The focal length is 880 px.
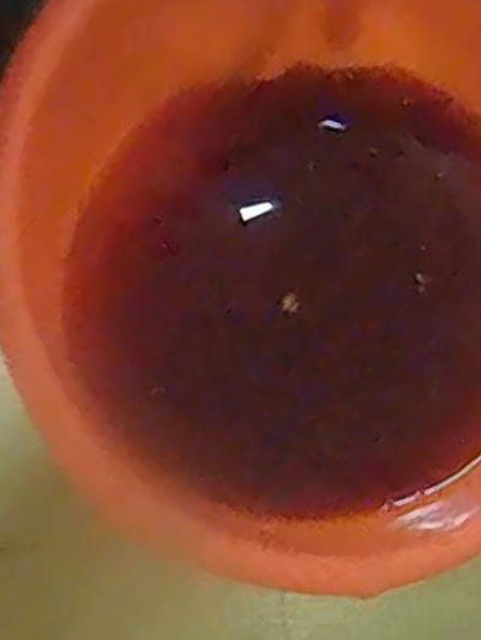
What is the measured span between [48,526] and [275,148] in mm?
854

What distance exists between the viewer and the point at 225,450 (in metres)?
0.46

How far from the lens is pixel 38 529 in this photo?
1188 mm

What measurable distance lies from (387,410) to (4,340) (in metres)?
0.21

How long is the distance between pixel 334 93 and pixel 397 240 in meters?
0.08

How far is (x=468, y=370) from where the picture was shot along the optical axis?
452 mm

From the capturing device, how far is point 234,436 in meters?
0.46

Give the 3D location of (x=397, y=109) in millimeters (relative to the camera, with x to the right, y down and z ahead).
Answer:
(77, -102, 465)

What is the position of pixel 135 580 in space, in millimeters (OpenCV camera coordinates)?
(-144, 357, 1172)

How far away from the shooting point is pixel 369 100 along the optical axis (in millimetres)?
469

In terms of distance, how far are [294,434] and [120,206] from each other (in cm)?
15.1

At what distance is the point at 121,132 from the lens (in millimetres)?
465

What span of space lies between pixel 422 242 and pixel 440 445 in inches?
4.08

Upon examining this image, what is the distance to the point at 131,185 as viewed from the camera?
47.5 cm

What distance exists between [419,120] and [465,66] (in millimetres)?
31

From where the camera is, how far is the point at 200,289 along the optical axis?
1.572 ft

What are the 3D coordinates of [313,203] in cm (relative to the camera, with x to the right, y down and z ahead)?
(3.7, -5.9, 47.9)

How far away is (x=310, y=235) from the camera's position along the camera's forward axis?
1.569ft
